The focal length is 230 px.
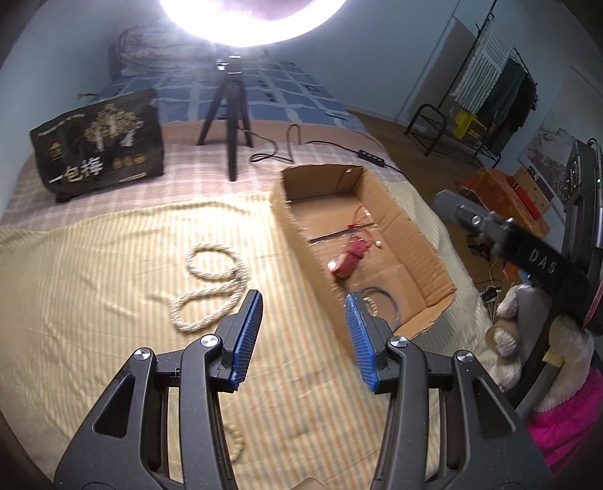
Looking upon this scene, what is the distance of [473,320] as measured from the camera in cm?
32.6

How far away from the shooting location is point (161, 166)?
1.036ft

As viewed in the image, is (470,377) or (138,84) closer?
(470,377)

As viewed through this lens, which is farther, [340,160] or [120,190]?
[340,160]

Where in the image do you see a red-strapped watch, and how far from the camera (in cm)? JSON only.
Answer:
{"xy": [348, 258], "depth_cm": 25.8}

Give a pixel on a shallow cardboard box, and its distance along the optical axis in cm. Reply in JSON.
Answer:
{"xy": [406, 247], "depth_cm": 33.5}

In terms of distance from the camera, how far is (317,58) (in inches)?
50.40

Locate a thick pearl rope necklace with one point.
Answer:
(210, 291)

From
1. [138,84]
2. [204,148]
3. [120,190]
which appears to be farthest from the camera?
[138,84]

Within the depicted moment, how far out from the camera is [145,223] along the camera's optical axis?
0.265 m

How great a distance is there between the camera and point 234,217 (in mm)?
313

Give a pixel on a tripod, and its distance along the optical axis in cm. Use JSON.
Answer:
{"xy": [232, 114], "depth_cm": 31.2}

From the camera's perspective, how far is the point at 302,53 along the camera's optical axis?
1.219 meters

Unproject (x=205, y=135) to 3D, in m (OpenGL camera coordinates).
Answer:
(-0.185, 0.196, -0.389)

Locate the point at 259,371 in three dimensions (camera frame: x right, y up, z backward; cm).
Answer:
(-4.4, -13.7, -20.8)

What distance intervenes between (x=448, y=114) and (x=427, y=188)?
4.535 feet

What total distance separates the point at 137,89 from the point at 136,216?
2.231ft

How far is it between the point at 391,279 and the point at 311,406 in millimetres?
207

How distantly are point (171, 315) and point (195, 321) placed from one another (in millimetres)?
28

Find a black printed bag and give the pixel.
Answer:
(100, 151)

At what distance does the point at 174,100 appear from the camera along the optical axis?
20.41 inches

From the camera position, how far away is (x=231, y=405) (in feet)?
0.583
